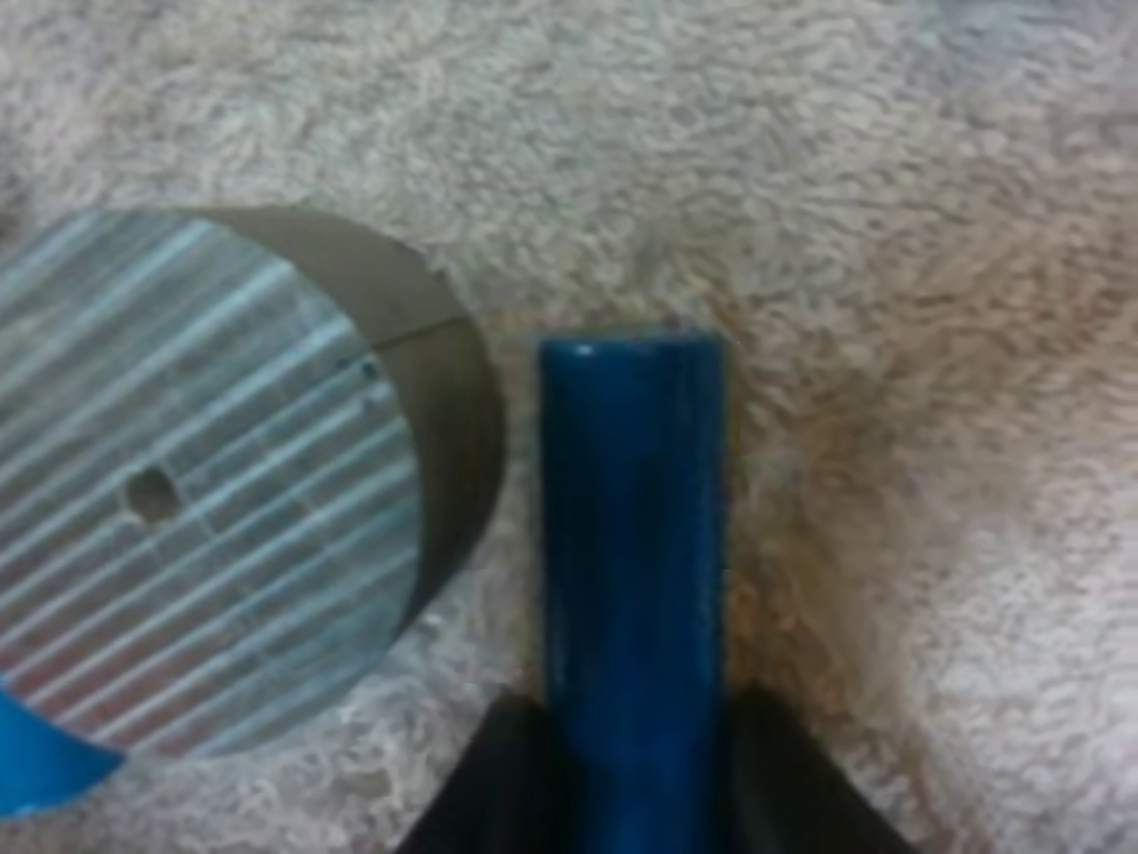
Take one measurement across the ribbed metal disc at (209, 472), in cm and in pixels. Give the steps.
Actual size: about 4.7 cm
Edges: (209, 223), (209, 753)
Size in the image = 753 - 223 = 530 px
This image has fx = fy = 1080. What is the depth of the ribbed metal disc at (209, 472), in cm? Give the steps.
Distance = focal length * actual size / size in the image = 1080 * 4.7 / 530 = 9.6 cm
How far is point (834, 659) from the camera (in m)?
0.12
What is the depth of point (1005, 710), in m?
0.12
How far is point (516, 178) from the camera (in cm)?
11.1
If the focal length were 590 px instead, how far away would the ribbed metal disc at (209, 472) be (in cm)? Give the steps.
Distance = focal length * actual size / size in the image = 590 * 4.7 / 530 = 5.2 cm
